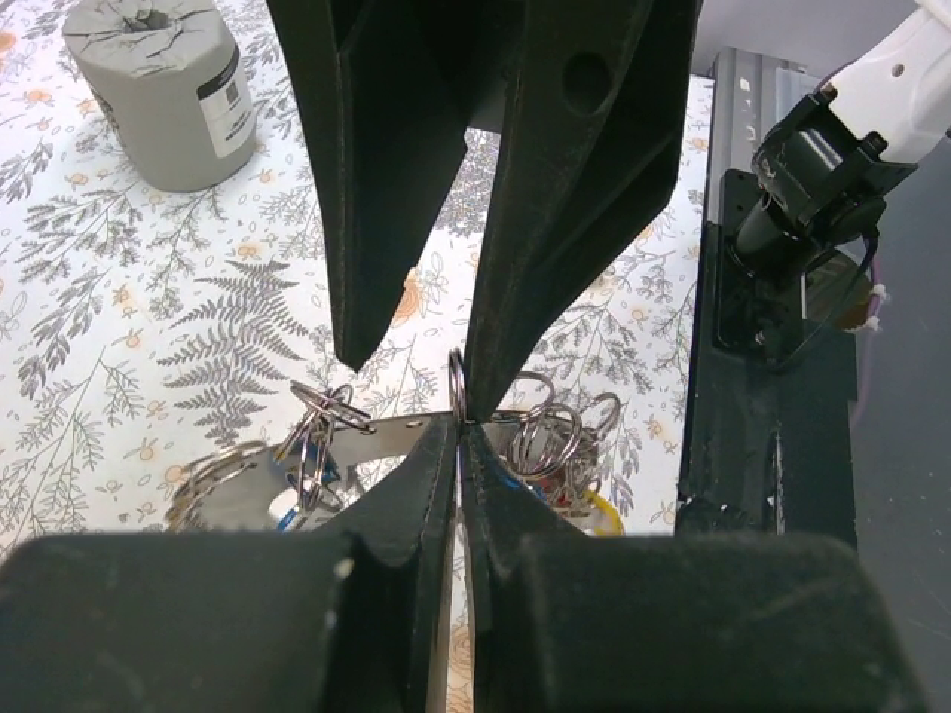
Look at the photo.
The lateral shift required before the jaws line up with the grey cylindrical roll seen at (159,60) is 0.208 m to the left.
Counting only the direction the gripper points, the grey cylindrical roll seen at (159,60) is ahead of the jaw tips by 0.326 m.
